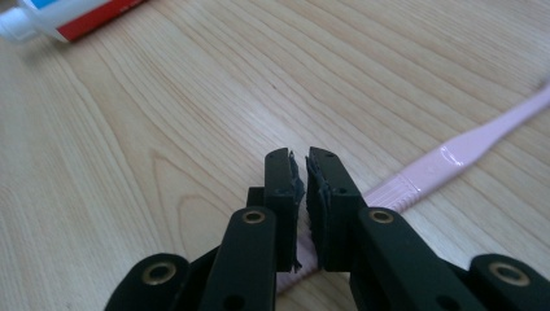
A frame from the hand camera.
* **depth excess of point (43, 74) over point (191, 77) (millimetres):** 26
* **distance between point (48, 14) and point (278, 195) (millimetres):** 188
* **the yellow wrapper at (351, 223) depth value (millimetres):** not found
* **toothbrush pixel:** (454, 158)
